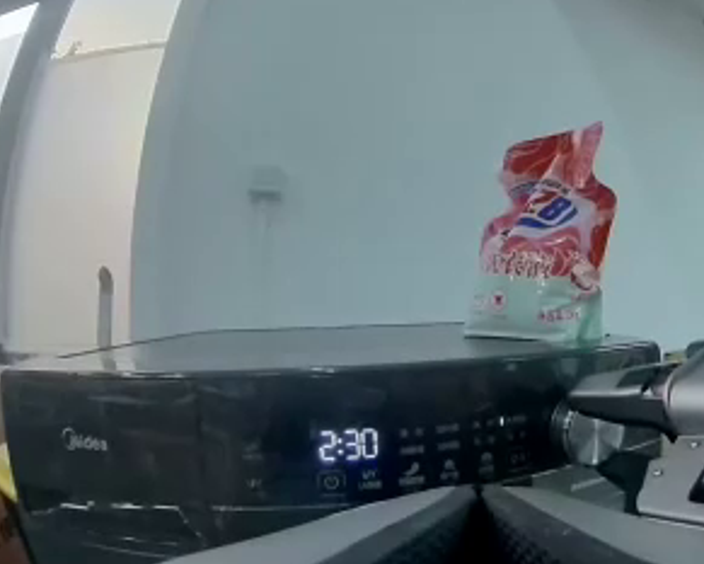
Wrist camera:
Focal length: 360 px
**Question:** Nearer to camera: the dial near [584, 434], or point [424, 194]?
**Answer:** dial near [584, 434]

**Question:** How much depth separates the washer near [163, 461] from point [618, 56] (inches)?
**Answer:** 34.9

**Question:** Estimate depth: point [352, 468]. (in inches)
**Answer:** 9.3

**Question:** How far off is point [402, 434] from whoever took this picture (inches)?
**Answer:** 9.3

